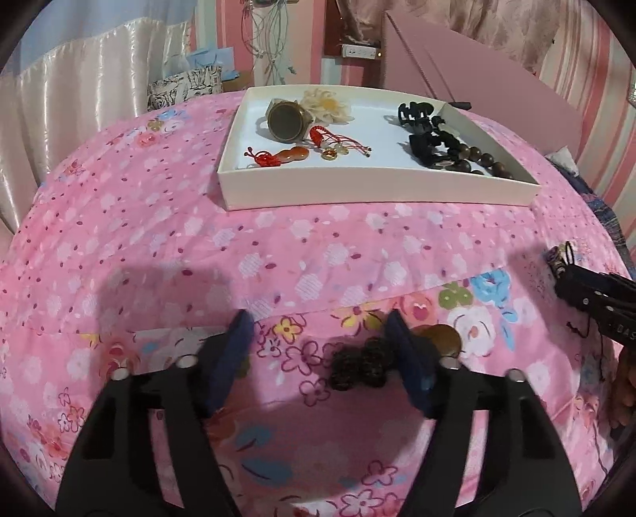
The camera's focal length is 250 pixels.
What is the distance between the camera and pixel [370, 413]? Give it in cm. ~9.2cm.
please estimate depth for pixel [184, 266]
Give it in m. ~0.136m.
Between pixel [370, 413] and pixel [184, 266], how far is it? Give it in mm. ~131mm.
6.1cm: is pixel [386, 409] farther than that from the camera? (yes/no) Yes.
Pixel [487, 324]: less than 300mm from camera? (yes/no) Yes.
